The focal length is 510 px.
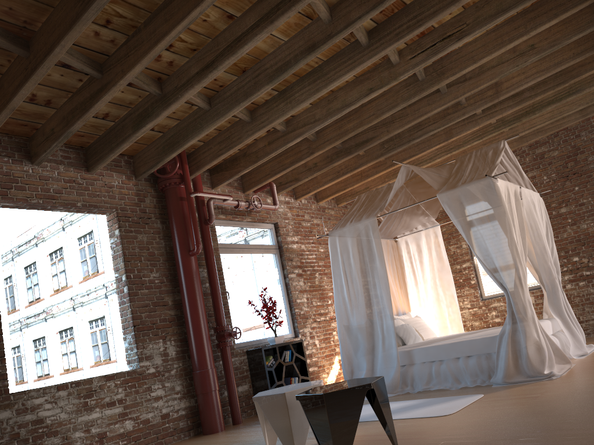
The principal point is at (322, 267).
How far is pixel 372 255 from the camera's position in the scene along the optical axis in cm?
622

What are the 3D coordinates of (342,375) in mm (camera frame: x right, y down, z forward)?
(333, 1762, 8301)

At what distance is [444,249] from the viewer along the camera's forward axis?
7.57 m

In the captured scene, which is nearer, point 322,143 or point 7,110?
point 7,110

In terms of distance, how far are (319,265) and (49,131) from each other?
15.1ft

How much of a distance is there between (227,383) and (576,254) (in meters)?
5.71

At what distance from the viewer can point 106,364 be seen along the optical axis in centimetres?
2568

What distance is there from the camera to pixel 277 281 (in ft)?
25.4

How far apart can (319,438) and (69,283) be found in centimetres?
2824

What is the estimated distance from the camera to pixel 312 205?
8.77m

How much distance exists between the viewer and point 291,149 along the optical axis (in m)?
6.93

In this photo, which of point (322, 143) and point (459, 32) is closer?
point (459, 32)

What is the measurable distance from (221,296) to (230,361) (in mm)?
922

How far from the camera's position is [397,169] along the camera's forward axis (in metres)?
8.59

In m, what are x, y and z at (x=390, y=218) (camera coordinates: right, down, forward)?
(0.98, -0.70, 7.35)

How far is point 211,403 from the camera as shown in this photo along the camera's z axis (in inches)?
229

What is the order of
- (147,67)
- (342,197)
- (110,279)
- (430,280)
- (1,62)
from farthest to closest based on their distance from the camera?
(110,279) > (342,197) > (430,280) > (147,67) > (1,62)

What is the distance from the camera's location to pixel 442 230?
9425 mm

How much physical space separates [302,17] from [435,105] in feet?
8.08

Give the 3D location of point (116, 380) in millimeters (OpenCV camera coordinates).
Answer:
(-2142, 1185, 5328)

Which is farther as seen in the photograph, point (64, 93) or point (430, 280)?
point (430, 280)

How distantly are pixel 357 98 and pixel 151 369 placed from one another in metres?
3.73

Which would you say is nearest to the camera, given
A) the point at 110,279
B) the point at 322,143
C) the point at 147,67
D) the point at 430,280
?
the point at 147,67
